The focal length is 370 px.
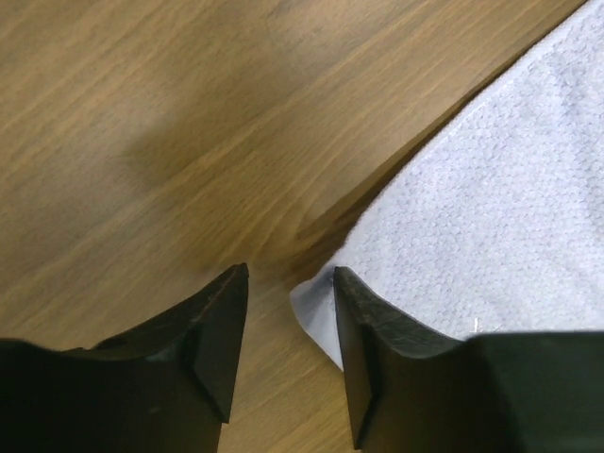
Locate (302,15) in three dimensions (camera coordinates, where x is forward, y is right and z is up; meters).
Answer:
(0.134, -0.001, 0.079)

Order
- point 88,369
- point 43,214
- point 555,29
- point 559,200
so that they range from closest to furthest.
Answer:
point 88,369
point 43,214
point 555,29
point 559,200

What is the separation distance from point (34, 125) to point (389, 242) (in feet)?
0.486

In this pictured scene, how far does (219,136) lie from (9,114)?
0.070 meters

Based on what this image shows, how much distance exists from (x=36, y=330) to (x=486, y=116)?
21.4 centimetres

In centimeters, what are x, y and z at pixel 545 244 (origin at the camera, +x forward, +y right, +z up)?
(19.6, 12.9, -0.7)

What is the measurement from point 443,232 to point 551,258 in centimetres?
7.3

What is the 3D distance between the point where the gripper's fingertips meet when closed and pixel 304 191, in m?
0.035

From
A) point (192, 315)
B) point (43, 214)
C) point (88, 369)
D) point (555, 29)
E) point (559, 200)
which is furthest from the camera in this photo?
point (559, 200)

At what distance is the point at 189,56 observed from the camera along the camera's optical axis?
13.1cm

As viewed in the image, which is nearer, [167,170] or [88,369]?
[88,369]

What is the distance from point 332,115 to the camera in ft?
0.489

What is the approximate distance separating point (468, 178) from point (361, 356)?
12.5cm

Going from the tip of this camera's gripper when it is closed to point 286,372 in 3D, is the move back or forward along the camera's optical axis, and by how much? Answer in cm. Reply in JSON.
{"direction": "forward", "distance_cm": 3.7}

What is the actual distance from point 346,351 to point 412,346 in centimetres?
4.2

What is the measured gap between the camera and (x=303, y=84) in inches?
5.61

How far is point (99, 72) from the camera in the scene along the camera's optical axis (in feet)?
0.414

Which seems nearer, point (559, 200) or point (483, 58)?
point (483, 58)

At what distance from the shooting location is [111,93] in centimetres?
12.9

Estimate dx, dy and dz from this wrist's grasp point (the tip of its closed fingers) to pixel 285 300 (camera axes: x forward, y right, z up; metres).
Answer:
(0.023, -0.003, -0.016)

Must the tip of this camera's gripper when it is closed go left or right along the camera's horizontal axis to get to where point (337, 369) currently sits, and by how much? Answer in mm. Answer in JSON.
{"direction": "right", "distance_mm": 23}

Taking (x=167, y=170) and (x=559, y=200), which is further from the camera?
(x=559, y=200)

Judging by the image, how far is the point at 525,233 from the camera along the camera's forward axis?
191mm

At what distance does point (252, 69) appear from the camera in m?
0.137

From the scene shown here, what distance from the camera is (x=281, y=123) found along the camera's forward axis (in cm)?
14.6

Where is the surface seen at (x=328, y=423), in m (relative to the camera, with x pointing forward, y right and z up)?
(0.204, 0.013, -0.106)

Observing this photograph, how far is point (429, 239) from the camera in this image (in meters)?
0.179
